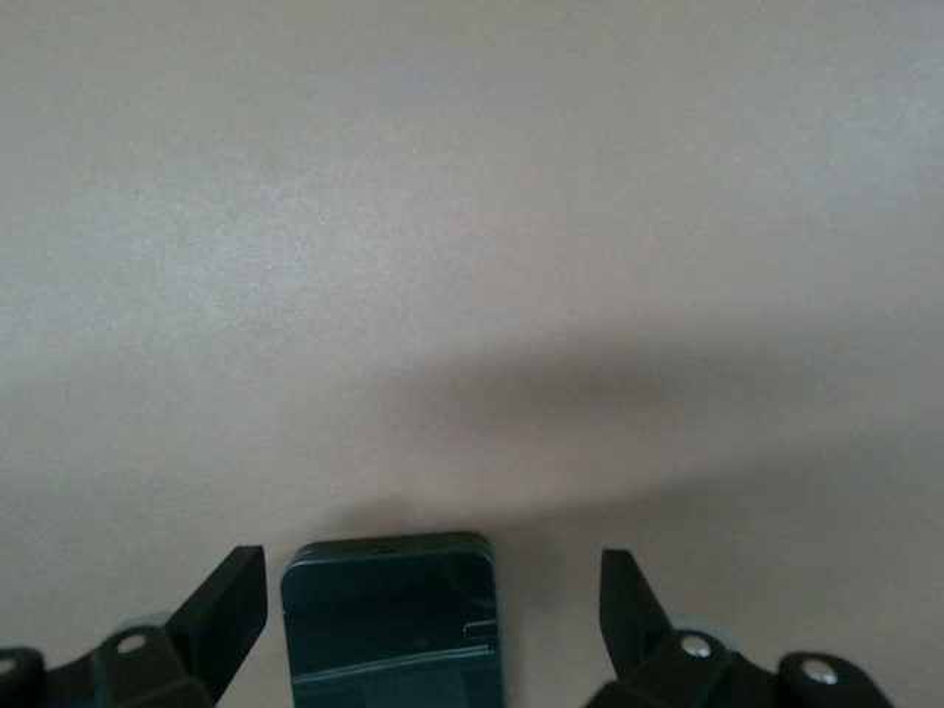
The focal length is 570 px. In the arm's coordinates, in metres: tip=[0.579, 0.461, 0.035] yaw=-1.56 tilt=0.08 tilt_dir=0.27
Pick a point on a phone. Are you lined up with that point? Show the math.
Phone: at (391, 620)
Spot straight below the gripper: (446, 520)
Gap right in the image: about -0.018 m
Gap up in the image: about -0.029 m
Image right, in the arm's axes = (cos(yaw), sin(yaw)) = (cos(-1.56), sin(-1.56)) = (0.011, -1.000)
Image up, in the arm's axes = (-sin(yaw), cos(yaw)) = (1.000, 0.011)
Move = gap right * image right + gap up * image up = -0.018 * (0.011, -1.000) + (-0.029) * (1.000, 0.011) = (-0.029, 0.018) m
Target = tip + move = (0.579, 0.461) + (-0.029, 0.018) = (0.550, 0.479) m
Length of the move = sqrt((-0.029)^2 + 0.018^2) = 0.034 m
Lined up (within 0.02 m)? 0.034 >= 0.02, so no
